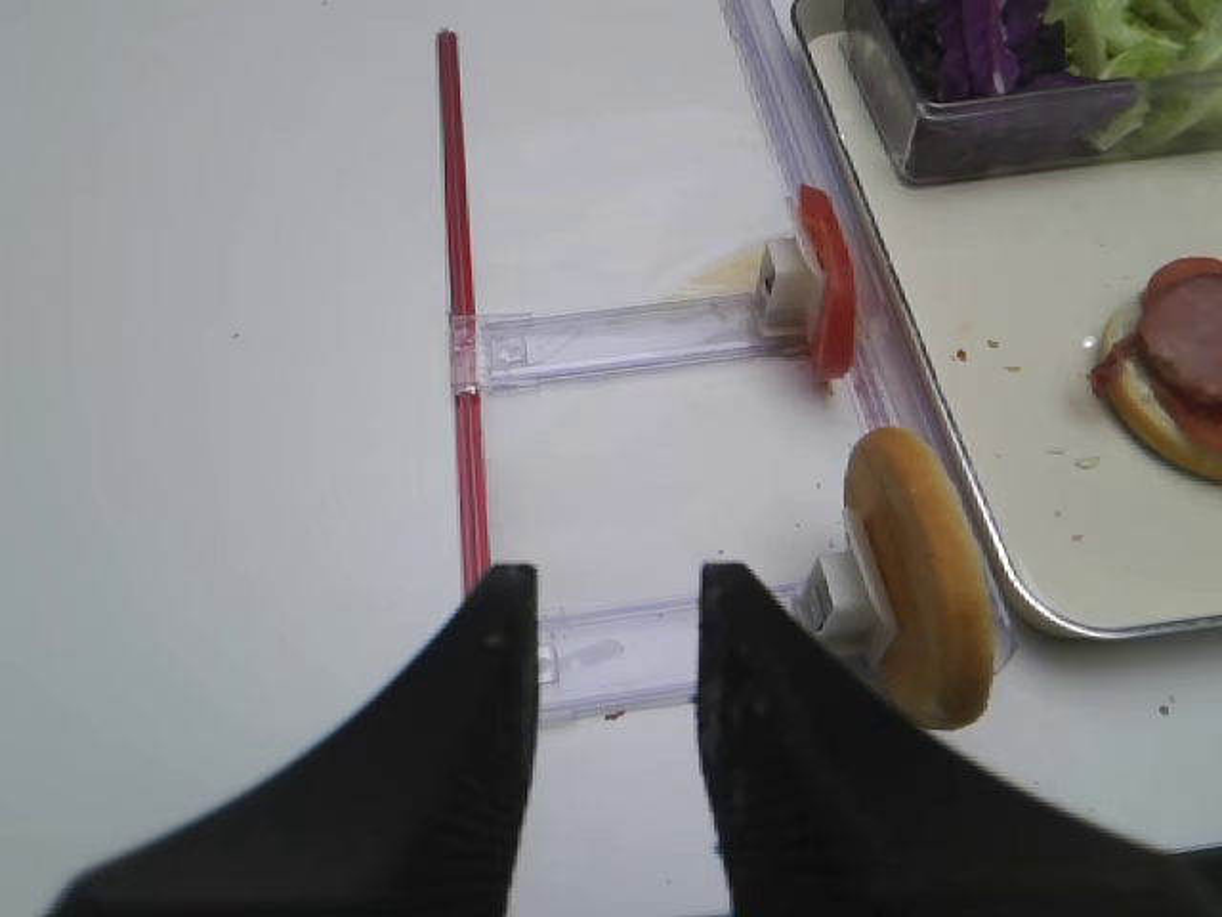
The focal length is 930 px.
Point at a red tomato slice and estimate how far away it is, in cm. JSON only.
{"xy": [833, 344], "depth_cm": 35.9}
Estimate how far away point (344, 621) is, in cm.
34.3
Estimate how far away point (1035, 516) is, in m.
0.356
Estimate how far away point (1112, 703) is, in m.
0.319
